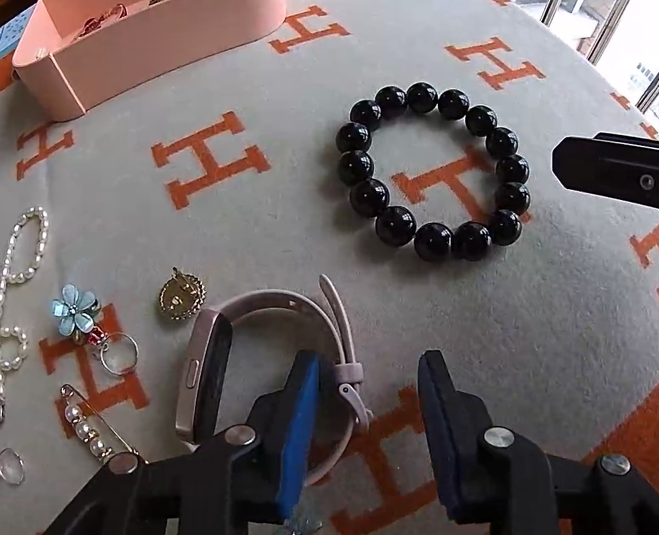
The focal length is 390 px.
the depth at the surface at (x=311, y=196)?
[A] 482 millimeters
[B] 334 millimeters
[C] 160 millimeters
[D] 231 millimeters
C
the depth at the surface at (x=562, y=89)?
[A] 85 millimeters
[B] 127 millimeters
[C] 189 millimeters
C
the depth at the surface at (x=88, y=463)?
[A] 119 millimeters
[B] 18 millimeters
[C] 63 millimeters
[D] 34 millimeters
A
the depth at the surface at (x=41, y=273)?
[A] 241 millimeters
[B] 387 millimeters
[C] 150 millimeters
C
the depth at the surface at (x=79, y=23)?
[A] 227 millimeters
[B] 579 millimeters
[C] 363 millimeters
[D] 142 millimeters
A
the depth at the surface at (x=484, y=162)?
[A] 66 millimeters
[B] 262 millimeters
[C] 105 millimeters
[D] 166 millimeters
D
